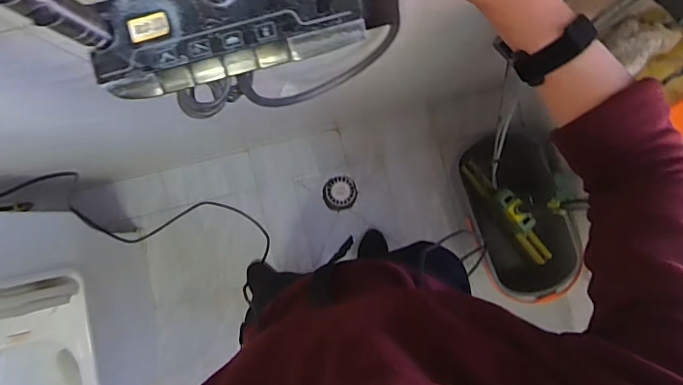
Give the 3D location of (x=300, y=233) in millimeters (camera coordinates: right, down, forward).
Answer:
(-127, 127, 1477)

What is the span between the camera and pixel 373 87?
4.629ft

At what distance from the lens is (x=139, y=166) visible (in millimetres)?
1440

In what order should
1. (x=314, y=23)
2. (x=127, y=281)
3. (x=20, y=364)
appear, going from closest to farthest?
1. (x=314, y=23)
2. (x=20, y=364)
3. (x=127, y=281)

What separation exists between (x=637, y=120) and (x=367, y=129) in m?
1.09

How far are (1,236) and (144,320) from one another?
56.0 cm

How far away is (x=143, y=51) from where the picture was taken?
0.36m

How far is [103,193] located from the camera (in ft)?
4.81

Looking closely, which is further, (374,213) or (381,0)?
(374,213)

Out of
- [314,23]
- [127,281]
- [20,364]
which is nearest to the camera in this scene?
[314,23]

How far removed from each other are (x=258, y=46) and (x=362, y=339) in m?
0.22

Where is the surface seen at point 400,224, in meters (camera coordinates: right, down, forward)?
(0.181, 0.098, 1.466)

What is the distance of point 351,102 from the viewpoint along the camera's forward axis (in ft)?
4.67

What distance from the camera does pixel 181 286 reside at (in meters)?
1.47

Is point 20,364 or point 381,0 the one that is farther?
point 20,364

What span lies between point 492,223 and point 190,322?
37.81 inches

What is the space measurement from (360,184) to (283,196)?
242 mm

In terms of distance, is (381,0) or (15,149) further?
(15,149)

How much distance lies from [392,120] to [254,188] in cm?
47.1

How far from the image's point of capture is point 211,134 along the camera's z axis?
143.4cm

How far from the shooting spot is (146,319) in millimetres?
1407

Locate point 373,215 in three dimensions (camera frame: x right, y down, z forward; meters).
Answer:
(0.100, 0.070, 1.468)

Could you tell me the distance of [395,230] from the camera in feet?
4.81
